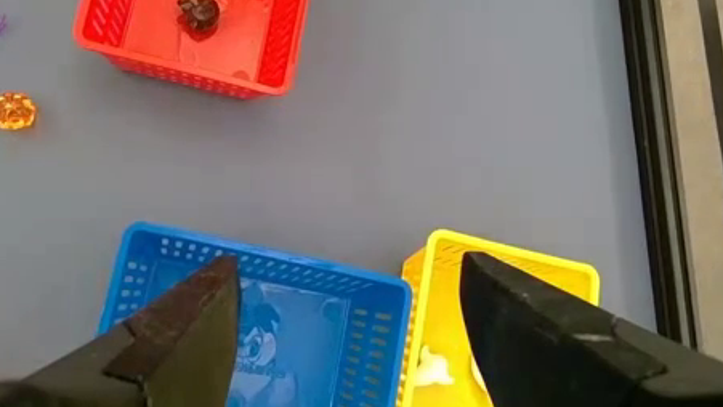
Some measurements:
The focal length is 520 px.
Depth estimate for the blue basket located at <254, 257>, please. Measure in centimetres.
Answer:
26.4
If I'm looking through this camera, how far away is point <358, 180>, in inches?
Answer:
13.5
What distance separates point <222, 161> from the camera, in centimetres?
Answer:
31.4
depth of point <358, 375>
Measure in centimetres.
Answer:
30.0
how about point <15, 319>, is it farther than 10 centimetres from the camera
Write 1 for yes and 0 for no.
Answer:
1
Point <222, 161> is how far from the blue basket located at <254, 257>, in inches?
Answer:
3.1
